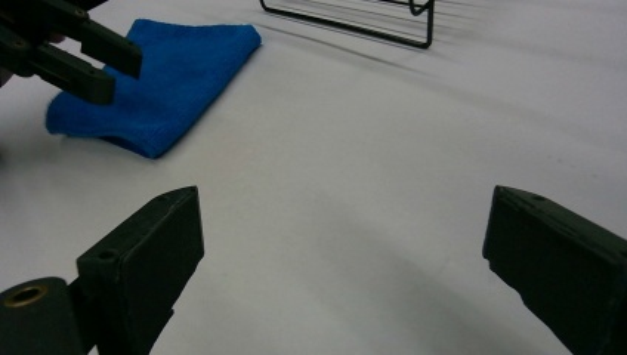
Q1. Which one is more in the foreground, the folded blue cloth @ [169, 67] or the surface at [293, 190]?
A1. the surface at [293, 190]

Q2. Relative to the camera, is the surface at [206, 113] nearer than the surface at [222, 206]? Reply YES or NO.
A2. NO

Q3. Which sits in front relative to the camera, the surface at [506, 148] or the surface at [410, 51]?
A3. the surface at [506, 148]

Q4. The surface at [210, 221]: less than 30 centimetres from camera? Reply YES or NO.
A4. YES

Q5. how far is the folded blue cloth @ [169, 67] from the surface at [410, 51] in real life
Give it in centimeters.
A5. 21.2 centimetres

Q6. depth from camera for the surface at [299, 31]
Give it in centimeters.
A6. 30.2 centimetres

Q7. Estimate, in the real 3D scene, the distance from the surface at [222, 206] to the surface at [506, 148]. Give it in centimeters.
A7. 16.3 centimetres

